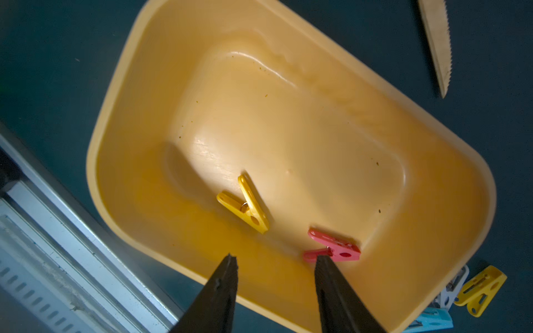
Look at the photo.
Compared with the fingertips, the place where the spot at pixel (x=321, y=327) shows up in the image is lower.
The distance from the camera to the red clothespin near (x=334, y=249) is 19.0 cm.
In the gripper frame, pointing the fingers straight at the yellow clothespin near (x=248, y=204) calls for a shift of 2.5 cm left and 2.5 cm down.
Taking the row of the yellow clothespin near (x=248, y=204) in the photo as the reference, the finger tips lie below it.
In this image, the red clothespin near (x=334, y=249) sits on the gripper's right.
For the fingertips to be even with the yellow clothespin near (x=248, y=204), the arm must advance 8.2 cm.
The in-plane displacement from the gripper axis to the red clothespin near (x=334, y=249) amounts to 6.1 cm right and 6.9 cm down.
